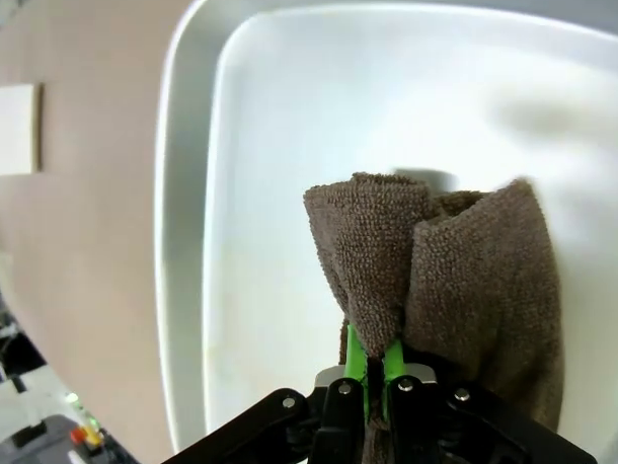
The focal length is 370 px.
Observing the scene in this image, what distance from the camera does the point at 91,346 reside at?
13.71 inches

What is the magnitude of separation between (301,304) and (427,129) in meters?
0.103

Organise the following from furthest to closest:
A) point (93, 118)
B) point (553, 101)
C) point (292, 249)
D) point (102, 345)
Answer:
point (102, 345) → point (93, 118) → point (292, 249) → point (553, 101)

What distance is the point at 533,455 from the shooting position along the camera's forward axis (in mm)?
62

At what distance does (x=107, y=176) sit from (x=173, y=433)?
20.4 centimetres

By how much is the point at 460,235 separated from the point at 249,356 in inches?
5.84

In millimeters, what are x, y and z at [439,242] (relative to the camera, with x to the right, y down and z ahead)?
(42, 3, 113)

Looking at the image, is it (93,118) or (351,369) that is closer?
(351,369)

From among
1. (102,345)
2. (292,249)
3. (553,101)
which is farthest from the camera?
(102,345)

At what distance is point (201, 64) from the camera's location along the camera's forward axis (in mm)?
177

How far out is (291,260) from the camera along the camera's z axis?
181mm

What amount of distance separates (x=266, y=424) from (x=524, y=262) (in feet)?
0.335

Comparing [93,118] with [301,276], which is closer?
[301,276]

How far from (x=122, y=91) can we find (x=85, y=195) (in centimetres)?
10.7

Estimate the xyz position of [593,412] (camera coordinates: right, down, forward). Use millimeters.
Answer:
(126, 78, 113)

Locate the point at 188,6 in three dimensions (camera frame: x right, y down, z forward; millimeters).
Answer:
(-72, -137, 187)

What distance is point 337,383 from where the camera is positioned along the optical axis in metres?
0.102

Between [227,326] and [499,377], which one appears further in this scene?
[227,326]

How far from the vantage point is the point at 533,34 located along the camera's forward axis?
10.6cm

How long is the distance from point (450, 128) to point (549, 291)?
0.237 feet

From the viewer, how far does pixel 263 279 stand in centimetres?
19.3

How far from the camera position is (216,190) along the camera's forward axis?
19.9 cm

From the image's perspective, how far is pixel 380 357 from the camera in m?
0.119
